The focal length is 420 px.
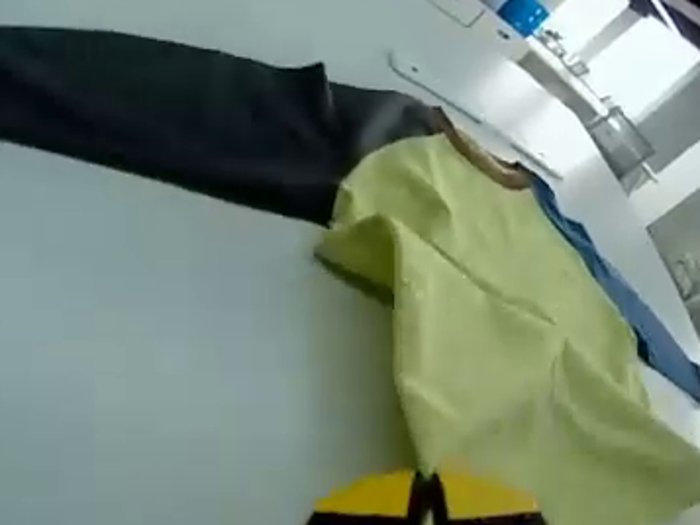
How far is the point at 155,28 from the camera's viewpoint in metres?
0.23

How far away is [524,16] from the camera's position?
2068 millimetres

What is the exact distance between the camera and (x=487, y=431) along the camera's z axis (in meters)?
0.16

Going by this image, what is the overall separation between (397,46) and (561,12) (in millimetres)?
7057

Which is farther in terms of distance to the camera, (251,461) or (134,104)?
(134,104)

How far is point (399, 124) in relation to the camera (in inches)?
12.13

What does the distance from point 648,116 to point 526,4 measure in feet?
8.43

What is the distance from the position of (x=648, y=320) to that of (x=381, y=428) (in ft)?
1.44

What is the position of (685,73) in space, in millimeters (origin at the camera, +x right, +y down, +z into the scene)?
(4181, -2677, 3651)

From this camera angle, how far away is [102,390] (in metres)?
0.11

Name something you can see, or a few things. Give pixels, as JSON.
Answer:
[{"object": "white table", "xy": [36, 428]}]

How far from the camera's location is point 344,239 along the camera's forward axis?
0.20 m

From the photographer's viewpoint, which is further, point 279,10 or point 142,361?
point 279,10

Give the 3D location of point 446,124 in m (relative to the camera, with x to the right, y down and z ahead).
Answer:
(0.084, -0.128, 0.357)

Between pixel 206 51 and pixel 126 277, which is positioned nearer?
pixel 126 277

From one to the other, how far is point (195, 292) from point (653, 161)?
14.942ft

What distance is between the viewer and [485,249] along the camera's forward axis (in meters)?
0.27

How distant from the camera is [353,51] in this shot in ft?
1.23
